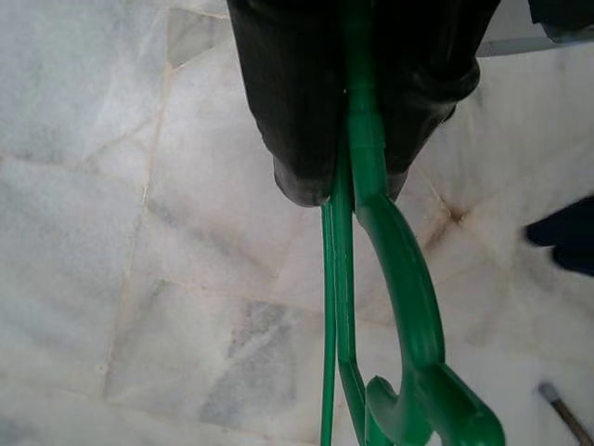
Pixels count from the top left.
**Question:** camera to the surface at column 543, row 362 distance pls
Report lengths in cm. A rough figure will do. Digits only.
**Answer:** 78

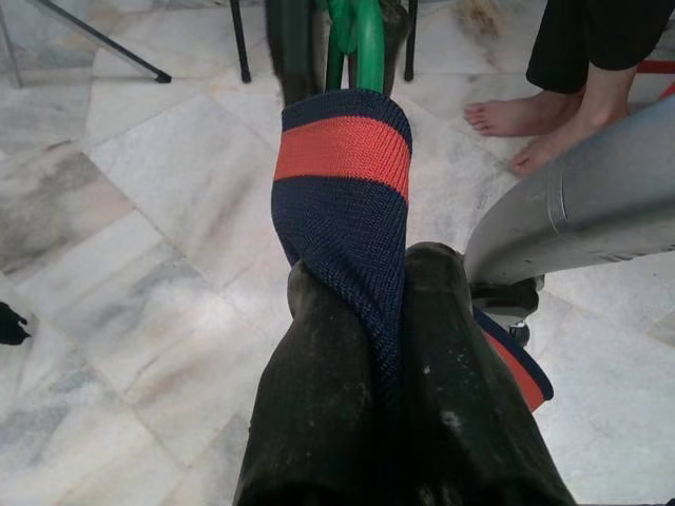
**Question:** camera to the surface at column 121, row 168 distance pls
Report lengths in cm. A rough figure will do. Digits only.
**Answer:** 100

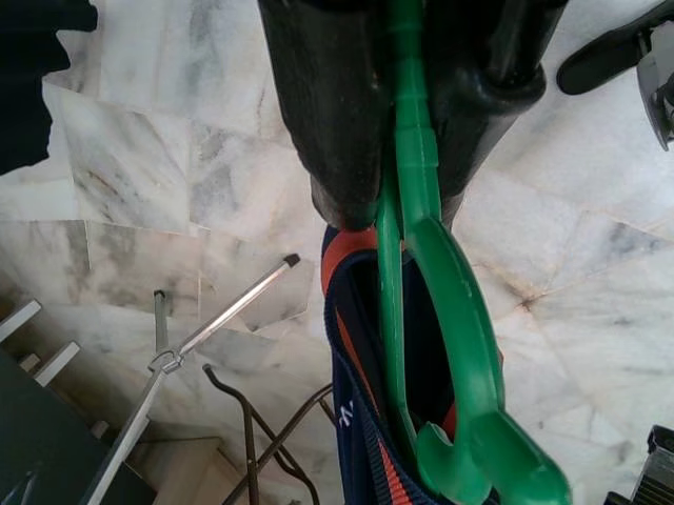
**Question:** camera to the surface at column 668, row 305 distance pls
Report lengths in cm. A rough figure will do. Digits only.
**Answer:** 91

